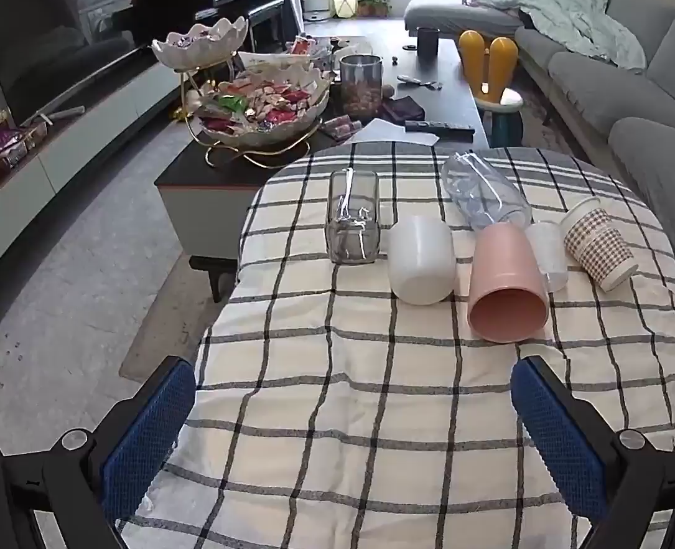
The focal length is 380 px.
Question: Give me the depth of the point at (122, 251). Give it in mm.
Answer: 1214

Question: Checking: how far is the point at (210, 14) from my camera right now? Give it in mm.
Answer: 1899

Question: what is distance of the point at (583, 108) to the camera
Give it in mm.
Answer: 1084

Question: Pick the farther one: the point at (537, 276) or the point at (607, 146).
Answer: point at (607, 146)

